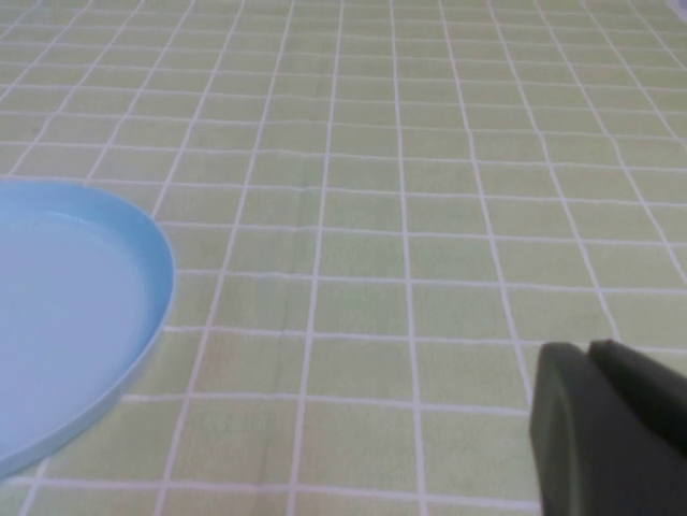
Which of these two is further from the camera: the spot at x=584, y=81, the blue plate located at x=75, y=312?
Farther: the spot at x=584, y=81

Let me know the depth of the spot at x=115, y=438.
27.2 centimeters or so.

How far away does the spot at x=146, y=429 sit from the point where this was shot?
It's roughly 27.6 centimeters from the lens.

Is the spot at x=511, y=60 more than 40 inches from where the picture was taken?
no

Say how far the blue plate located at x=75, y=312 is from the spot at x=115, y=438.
Approximately 8.0 centimeters.

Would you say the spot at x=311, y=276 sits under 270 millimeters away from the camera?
no

